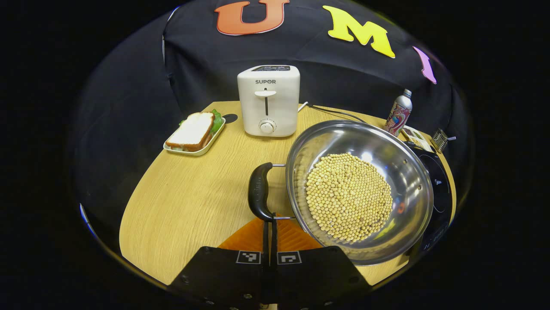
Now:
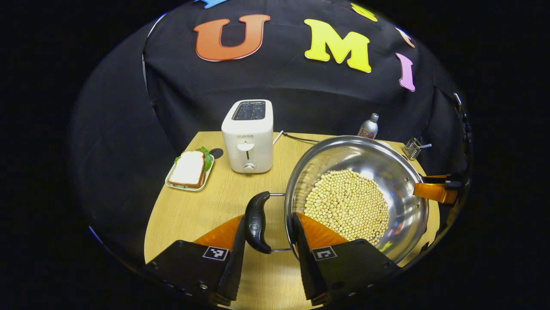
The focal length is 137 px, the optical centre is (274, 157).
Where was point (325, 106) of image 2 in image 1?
[351, 85]
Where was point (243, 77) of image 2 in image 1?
[265, 50]
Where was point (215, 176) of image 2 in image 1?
[222, 140]
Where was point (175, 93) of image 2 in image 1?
[193, 65]
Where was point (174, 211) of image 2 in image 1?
[168, 176]
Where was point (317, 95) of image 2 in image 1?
[343, 72]
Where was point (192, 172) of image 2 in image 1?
[197, 131]
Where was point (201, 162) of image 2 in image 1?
[209, 123]
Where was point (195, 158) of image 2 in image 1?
[203, 119]
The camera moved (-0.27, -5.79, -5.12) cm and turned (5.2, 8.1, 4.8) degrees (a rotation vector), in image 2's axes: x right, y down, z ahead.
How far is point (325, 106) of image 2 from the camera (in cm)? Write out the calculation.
Same point in image 1: (351, 85)
Lens distortion: too large to triangulate
Estimated depth ≈ 52.3 cm
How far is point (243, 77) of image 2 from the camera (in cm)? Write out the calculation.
Same point in image 1: (265, 50)
Lens distortion: too large to triangulate
Estimated depth ≈ 43.4 cm
